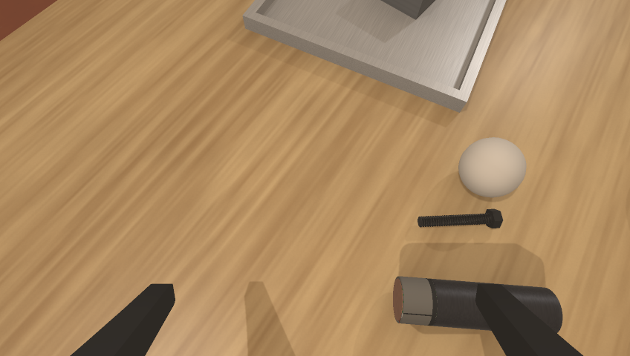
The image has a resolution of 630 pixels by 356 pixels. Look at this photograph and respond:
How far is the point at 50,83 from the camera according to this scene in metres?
0.22

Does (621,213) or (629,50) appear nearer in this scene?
(621,213)

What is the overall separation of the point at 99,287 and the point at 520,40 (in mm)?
305

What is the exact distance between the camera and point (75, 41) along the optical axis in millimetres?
235

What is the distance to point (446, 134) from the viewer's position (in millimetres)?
208

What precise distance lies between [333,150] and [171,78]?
0.12 meters

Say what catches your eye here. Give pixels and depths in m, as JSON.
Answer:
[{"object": "ball", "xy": [492, 167], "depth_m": 0.167}, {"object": "battery", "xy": [461, 304], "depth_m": 0.149}, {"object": "bolt", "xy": [463, 219], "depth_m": 0.179}]

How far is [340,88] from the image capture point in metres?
0.22

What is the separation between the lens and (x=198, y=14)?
0.25 metres

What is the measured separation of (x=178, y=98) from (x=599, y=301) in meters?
0.26

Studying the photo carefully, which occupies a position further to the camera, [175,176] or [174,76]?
[174,76]

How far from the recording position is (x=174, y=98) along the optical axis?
217mm

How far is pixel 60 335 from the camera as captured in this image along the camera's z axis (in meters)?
0.16

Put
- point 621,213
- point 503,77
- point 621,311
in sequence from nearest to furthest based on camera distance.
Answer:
point 621,311 < point 621,213 < point 503,77

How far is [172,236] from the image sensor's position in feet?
0.59

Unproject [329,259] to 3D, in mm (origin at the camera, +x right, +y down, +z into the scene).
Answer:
(8, 43, 177)

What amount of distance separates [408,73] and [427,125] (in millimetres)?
36

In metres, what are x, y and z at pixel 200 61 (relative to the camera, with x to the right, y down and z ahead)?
(-0.077, -0.079, 0.229)
